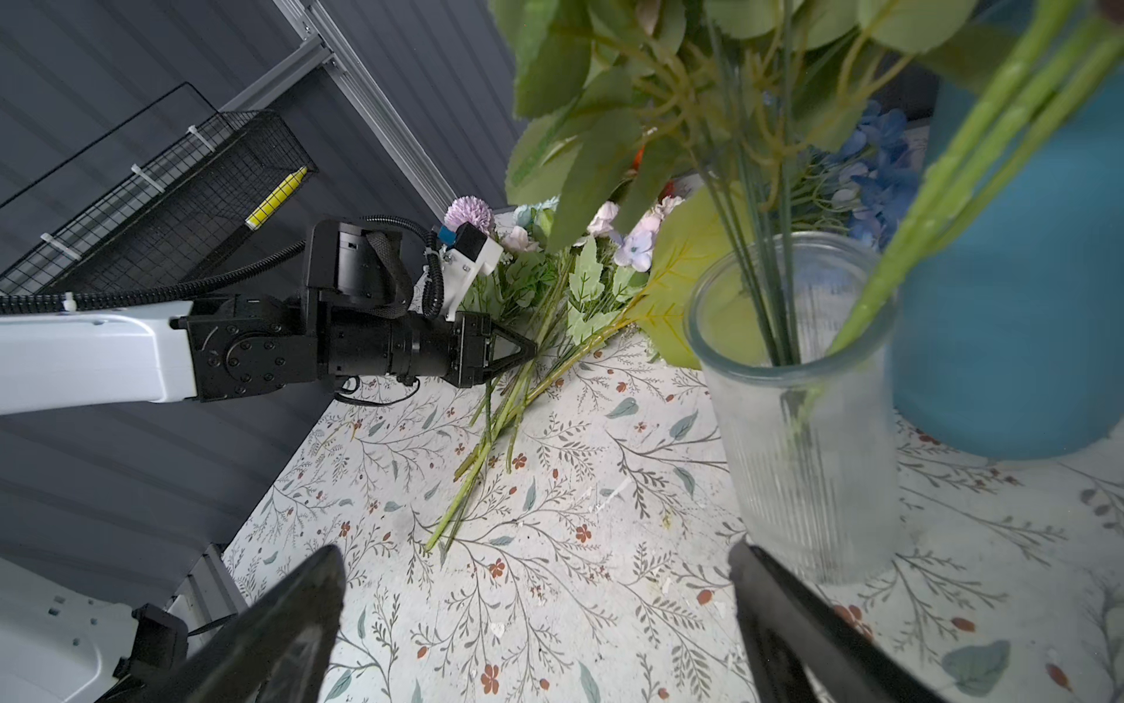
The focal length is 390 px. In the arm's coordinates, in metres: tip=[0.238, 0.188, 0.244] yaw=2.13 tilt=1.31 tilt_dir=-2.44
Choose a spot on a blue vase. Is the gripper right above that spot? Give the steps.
Blue vase: pixel (1008, 340)
Where the gripper would land: (722, 694)
Offset right in the image ≈ 0.178 m
Offset up in the image ≈ 0.094 m
Image right, in the arm's axes = (cos(yaw), sin(yaw)) = (cos(2.13), sin(2.13)) = (-0.531, 0.848)
Image up, in the arm's axes = (-sin(yaw), cos(yaw)) = (-0.848, -0.531)
Move = offset right · image right + offset up · image up = 0.178 · (-0.531, 0.848) + 0.094 · (-0.848, -0.531) = (-0.174, 0.101) m
Goal = tip + move = (0.238, 0.188) + (-0.174, 0.101) = (0.064, 0.289) m
Distance to move = √((-0.174)² + 0.101²) = 0.201 m
Lined up (within 0.02 m)? 0.201 ≥ 0.02, so no
